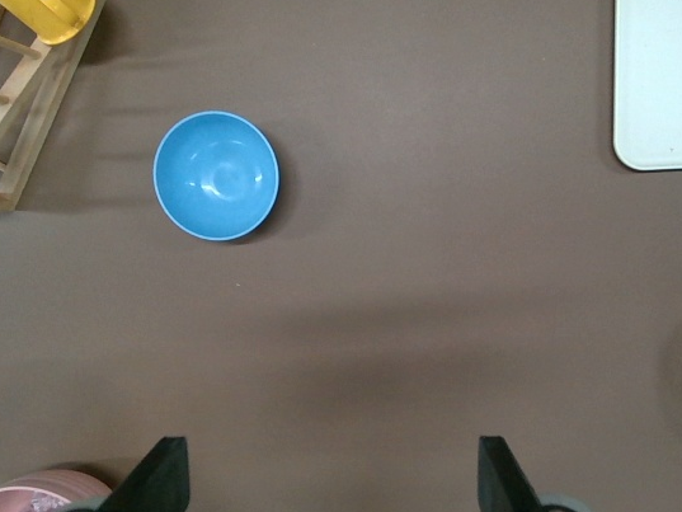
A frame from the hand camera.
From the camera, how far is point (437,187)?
The depth is 553 mm.

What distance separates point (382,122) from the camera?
Estimated at 551 mm.

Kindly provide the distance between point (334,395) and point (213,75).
~398 mm

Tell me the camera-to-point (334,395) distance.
Roughly 593 mm from the viewpoint.

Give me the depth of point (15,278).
The camera is 618 mm from point (15,278).

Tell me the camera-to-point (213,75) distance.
Looks like 564 mm.

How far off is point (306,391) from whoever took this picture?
Point (306,391) sits about 596 mm away.

